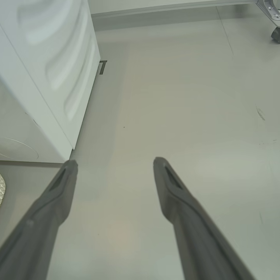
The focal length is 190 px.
Query: Let me know the depth of the washer at <22, 78>. (in mm) A rough figure will do.
Result: approximately 275 millimetres
Query: The spot at pixel <162, 52> to the washer at <22, 78>, how far in mm? A rough figure will do.
Result: approximately 548 millimetres
Query: Camera distance of the spot at pixel <45, 155> in mm? A rough figure will do.
Result: approximately 406 millimetres
Query: Depth to the spot at pixel <248, 206>, please. (in mm) A rough figure will do.
Result: approximately 399 millimetres
